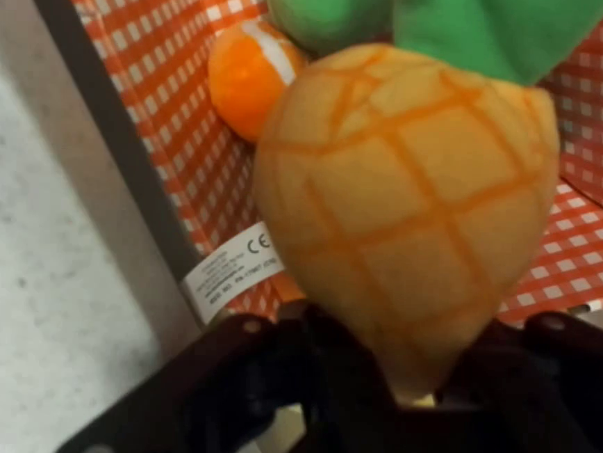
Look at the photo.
**Question:** As seen in the photo, which lies farther from the camera: the spot at x=39, y=378 or the spot at x=164, y=152?
**Answer:** spot at x=164, y=152

**Question:** hey which is further back, the spot at x=445, y=390 or the pineapple at x=407, y=186
**Answer:** spot at x=445, y=390

**Question:** What's the z-distance of the spot at x=383, y=315 from the camera in cm? Leave out the unit.
**Answer:** 11.6

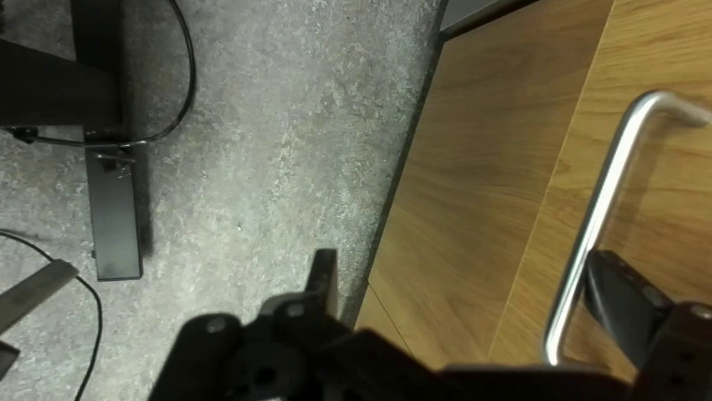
**Question:** As seen in the photo, which lies farther from the camera: the spot at x=72, y=25 or the spot at x=167, y=343?
**Answer:** spot at x=167, y=343

**Question:** hey which is further back, the spot at x=50, y=239 or the spot at x=549, y=216
**Answer:** spot at x=50, y=239

**Question:** What's the z-distance of the spot at x=476, y=291 from the camera in cm? Leave out the unit.
**Answer:** 48.0

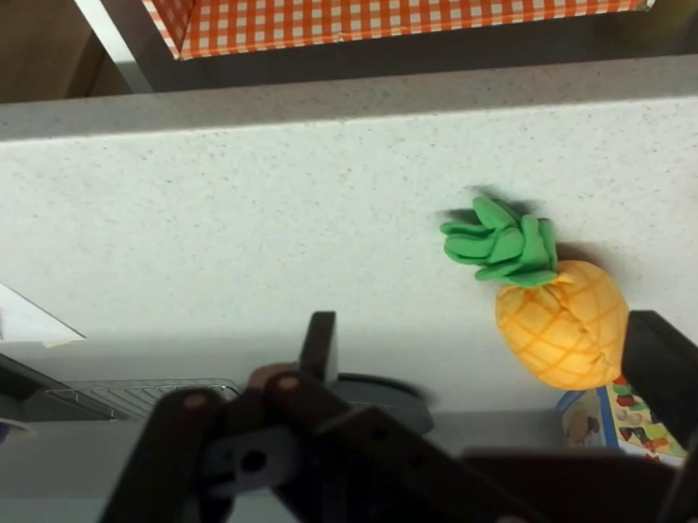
**Question:** As seen in the photo, which lies farther from the camera: the worktop at x=233, y=217 or the spot at x=673, y=149?
**Answer:** worktop at x=233, y=217

**Question:** hey which is further back, the pineapple at x=549, y=311 or the box at x=633, y=429
**Answer:** box

**Question:** What's the z-distance of the spot at x=555, y=474 from the camera in cm? Leave out the unit.
**Answer:** 8.9

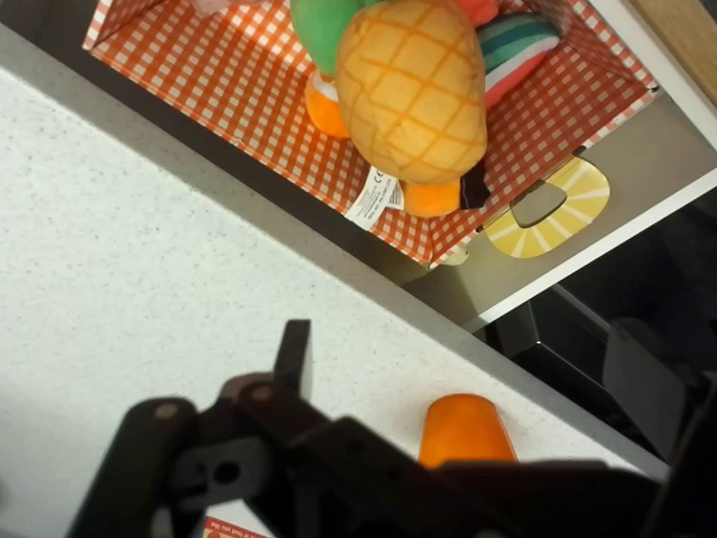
**Question:** As seen in the photo, which lies farther from the camera: the spot at x=596, y=126 or the plush pineapple at x=417, y=89?
**Answer:** spot at x=596, y=126

**Question:** What's the z-distance of the red-and-white checked basket at x=219, y=82 from the camera in cm? Leave out the unit.
**Answer:** 32.4

